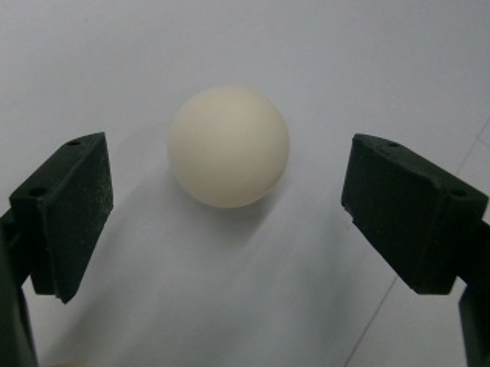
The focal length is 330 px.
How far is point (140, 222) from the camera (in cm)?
11.8
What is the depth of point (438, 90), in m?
0.15
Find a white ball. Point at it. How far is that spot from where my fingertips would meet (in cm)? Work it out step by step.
Where the fingertips would meet: at (221, 169), depth ≈ 10.8 cm
White ball: at (230, 141), depth ≈ 9.5 cm
Ahead = object depth - fingertip depth = 9.5 - 10.8 = -1.3 cm
Right of the fingertips ≈ 0.2 cm
Down from the fingertips ≈ -0.7 cm
Total distance = sqrt(ahead^2 + right^2 + down^2) = sqrt((-1.3)^2 + 0.2^2 + (-0.7)^2) = 1.5 cm
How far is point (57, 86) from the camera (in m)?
0.14
